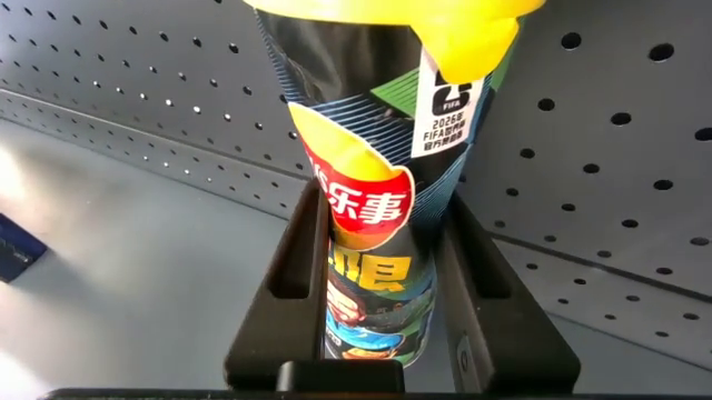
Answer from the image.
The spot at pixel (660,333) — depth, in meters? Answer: 0.211 m
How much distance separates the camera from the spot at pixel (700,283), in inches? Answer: 7.1 in
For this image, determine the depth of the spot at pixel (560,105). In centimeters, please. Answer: 14.0 cm
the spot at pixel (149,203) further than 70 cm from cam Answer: no
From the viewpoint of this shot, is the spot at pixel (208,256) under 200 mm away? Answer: no
